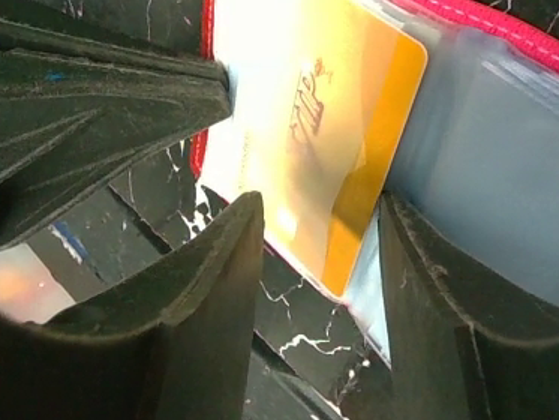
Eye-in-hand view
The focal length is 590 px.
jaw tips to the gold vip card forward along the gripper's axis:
24 millimetres
